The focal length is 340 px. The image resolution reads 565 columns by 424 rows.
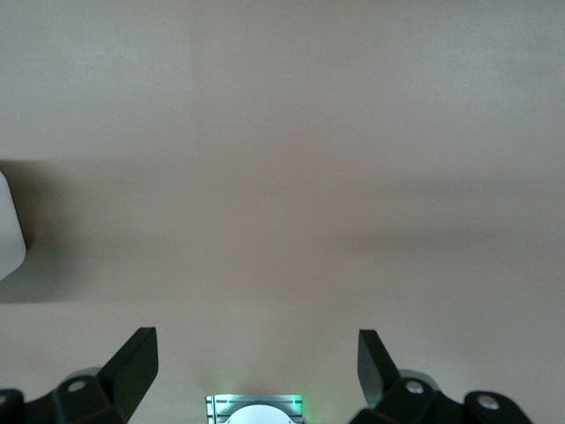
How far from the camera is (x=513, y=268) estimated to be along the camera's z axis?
59.9 centimetres

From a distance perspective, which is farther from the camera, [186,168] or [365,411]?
[186,168]

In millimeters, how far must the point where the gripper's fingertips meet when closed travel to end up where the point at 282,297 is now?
459

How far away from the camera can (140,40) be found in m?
0.48

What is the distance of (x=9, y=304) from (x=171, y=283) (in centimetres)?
30.5

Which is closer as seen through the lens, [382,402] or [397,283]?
[382,402]

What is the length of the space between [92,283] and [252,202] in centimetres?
32.7

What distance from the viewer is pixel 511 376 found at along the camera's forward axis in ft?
2.21

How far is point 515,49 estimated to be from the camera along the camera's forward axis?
0.49m

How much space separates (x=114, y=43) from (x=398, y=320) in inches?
25.59

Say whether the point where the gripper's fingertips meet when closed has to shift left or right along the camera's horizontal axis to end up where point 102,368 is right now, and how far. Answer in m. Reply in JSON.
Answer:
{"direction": "left", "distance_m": 0.050}

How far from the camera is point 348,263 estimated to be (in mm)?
595

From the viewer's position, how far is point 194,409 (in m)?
0.69

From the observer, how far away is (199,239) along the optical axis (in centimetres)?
57.9

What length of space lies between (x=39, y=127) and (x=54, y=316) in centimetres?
34.3

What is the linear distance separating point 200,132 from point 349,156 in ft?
0.77

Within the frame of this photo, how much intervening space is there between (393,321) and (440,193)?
0.25 metres

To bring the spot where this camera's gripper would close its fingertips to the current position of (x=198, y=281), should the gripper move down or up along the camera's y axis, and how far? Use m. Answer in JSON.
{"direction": "down", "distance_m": 0.060}

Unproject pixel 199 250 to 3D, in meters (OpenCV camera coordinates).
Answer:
(-0.147, 0.063, 0.586)

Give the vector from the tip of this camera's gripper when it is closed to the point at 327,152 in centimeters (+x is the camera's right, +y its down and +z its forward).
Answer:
(7.8, -15.5, 37.2)

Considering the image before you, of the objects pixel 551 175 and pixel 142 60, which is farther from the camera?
pixel 551 175

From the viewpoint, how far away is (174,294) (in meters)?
0.61

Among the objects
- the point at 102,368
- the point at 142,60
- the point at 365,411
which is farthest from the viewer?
the point at 142,60

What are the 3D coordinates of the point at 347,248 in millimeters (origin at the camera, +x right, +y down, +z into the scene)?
(107, 60, 586)

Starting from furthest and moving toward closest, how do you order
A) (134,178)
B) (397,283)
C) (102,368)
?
1. (397,283)
2. (134,178)
3. (102,368)

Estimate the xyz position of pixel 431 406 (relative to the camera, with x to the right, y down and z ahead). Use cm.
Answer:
(4.2, 5.5, 9.7)

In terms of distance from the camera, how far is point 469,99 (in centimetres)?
51.2
